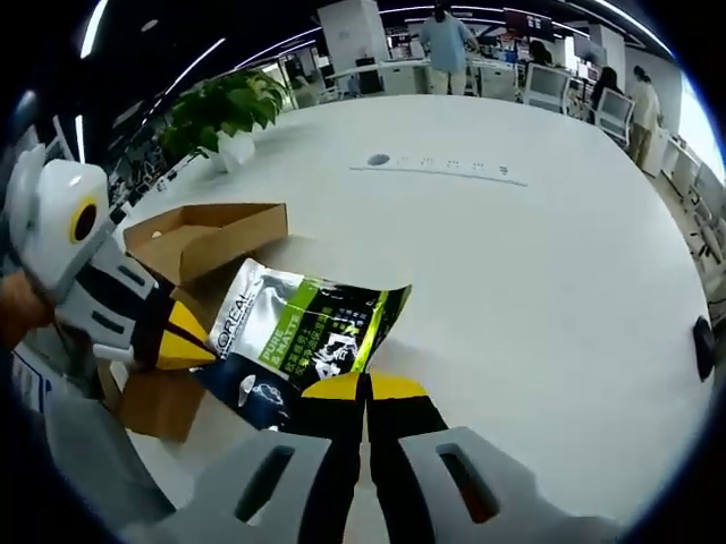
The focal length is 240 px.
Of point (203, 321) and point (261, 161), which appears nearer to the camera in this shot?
point (203, 321)

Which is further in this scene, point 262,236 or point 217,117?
point 217,117

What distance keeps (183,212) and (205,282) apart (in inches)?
12.09

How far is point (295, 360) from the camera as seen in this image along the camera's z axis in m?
0.145

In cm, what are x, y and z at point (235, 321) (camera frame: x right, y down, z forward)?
(-10.3, 4.3, 17.0)

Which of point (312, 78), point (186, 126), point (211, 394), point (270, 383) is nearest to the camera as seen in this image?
point (270, 383)

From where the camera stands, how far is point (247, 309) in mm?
176

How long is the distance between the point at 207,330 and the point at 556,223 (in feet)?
1.332

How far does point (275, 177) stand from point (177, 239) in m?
0.232

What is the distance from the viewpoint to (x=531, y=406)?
0.125 metres

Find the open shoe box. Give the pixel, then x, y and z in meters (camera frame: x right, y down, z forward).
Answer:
(193, 244), at (-0.138, -0.019, 0.158)

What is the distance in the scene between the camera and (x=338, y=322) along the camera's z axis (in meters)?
0.157

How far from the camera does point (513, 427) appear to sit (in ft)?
0.394

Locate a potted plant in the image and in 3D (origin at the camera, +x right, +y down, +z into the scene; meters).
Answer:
(221, 108), at (-0.348, -0.392, 0.411)

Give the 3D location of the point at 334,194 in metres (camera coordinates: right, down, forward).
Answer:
(-0.044, -0.110, 0.344)

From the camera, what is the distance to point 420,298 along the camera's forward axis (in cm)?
20.8

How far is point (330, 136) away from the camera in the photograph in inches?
20.66

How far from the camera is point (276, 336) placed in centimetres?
15.9

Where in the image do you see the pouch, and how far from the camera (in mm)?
[303, 340], 153 mm
